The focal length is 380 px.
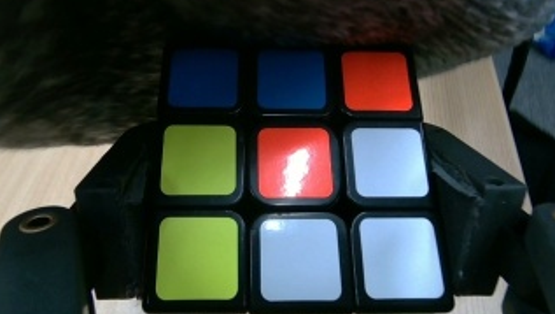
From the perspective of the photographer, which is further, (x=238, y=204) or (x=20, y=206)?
(x=20, y=206)

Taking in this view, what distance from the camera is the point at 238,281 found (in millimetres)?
75

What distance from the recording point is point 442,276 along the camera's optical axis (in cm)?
7.8

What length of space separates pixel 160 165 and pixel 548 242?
2.88 inches

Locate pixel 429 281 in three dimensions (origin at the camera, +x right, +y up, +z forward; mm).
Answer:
(30, -25, 77)

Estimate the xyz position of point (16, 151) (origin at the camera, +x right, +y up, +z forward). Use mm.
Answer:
(-191, 4, 266)

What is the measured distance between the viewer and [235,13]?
88 millimetres

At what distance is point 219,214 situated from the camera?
7.9cm

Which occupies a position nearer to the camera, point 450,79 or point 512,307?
point 512,307

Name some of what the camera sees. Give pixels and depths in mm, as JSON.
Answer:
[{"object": "cube", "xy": [293, 178], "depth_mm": 83}]

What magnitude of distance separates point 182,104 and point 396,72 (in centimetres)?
5.1

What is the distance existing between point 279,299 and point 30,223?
4.9cm

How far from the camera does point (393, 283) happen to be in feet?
0.25

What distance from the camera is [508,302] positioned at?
0.251 ft

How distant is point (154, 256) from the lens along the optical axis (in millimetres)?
76

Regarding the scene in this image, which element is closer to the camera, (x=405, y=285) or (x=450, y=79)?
(x=405, y=285)

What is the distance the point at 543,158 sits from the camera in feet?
1.04
